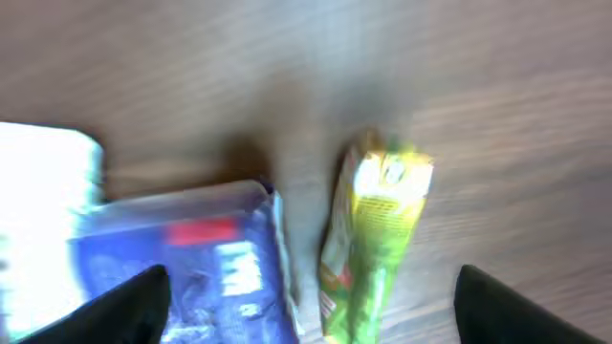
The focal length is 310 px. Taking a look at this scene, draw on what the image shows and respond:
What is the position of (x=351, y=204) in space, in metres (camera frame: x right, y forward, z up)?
(0.024, 0.168, -0.017)

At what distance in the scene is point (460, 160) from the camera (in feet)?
0.717

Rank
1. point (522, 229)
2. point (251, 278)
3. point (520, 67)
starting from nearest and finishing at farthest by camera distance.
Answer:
point (251, 278) → point (520, 67) → point (522, 229)

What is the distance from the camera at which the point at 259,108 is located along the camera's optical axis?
0.666ft

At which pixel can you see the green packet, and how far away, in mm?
(376, 238), 168 mm

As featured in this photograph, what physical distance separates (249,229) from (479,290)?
0.382 ft

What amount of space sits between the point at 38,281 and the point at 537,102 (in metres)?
0.343

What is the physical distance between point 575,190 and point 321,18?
0.222m

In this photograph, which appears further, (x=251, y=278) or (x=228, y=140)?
(x=228, y=140)

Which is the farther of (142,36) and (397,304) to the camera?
(397,304)

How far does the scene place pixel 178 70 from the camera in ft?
0.638

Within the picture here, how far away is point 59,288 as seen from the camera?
0.639 feet

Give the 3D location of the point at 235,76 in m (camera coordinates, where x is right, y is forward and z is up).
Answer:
(-0.045, 0.197, 0.060)

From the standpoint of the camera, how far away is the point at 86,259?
0.169 meters

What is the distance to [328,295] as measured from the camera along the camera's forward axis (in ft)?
0.652

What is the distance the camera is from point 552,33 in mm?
195

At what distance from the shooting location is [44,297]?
0.639 ft

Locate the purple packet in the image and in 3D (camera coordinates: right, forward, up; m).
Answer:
[191, 263], at (-0.064, 0.172, -0.051)

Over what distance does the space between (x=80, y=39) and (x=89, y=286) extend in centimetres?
14.7
